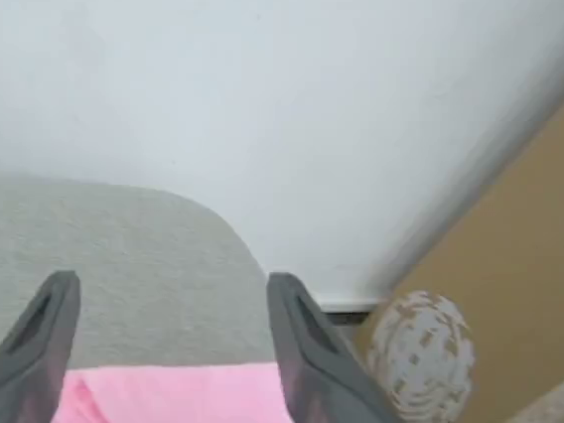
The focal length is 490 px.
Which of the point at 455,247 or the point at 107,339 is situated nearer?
the point at 107,339

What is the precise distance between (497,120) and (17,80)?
1.903ft

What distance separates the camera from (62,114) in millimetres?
447

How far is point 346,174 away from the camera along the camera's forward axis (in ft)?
2.137

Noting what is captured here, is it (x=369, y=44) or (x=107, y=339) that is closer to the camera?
(x=107, y=339)

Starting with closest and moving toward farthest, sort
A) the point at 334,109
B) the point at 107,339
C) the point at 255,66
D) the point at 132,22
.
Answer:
the point at 107,339
the point at 132,22
the point at 255,66
the point at 334,109

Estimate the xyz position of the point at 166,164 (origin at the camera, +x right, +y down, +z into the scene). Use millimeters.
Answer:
(-125, -53, 529)

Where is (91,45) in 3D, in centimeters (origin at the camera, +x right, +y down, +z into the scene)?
(-16.7, -14.8, 42.5)

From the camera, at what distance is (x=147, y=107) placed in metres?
0.482

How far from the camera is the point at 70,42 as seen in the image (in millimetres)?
414

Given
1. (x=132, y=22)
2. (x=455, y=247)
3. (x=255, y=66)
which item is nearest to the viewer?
(x=132, y=22)

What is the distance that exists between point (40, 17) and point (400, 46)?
0.365 metres

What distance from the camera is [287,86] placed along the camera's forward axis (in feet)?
1.764

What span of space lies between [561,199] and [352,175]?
23.1 centimetres

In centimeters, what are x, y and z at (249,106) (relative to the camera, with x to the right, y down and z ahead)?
(-3.5, -11.0, 53.1)

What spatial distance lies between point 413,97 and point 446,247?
0.820 ft

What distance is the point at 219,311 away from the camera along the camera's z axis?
14.34 inches

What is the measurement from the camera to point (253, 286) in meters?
0.409

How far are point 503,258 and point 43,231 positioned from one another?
573 millimetres

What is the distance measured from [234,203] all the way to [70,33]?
0.269m

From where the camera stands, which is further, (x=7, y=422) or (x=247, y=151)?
(x=247, y=151)

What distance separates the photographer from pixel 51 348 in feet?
0.268

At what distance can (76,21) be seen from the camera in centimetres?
40.8
